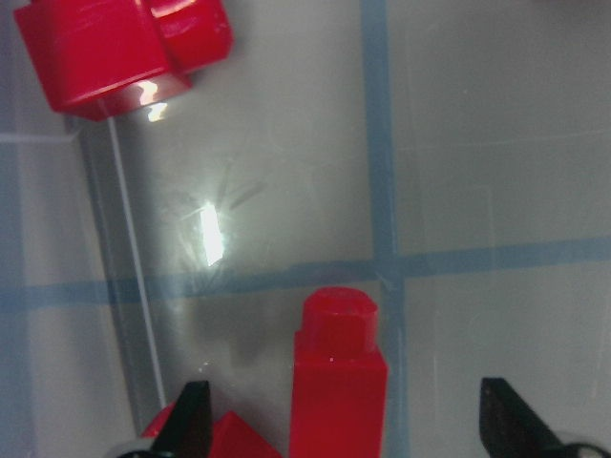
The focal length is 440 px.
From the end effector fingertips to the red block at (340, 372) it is 2 centimeters.
